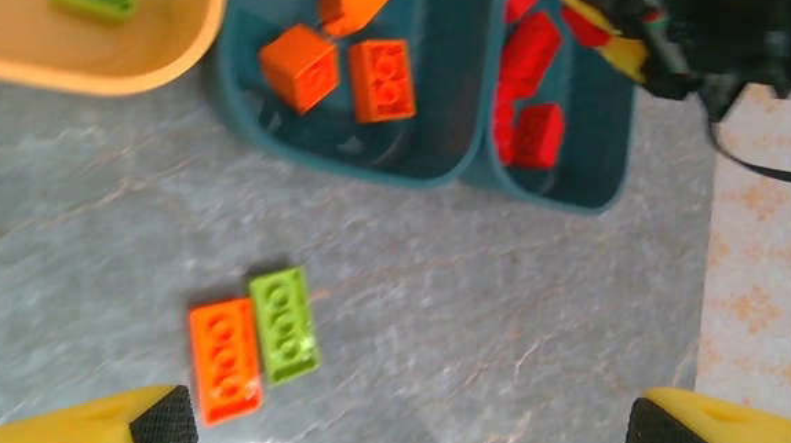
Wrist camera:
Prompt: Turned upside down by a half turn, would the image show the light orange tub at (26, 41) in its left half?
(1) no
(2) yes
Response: (1) no

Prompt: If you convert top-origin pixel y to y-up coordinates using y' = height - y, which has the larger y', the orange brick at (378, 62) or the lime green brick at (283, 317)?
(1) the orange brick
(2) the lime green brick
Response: (1) the orange brick

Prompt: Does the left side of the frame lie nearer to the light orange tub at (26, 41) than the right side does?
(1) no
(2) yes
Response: (2) yes

